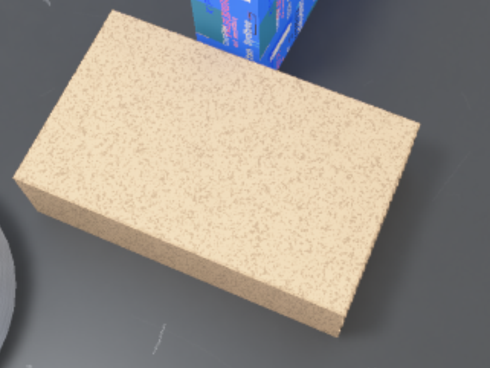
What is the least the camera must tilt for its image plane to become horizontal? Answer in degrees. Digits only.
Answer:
22
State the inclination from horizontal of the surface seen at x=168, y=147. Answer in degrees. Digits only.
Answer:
0
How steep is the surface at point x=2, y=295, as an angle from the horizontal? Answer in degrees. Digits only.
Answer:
89
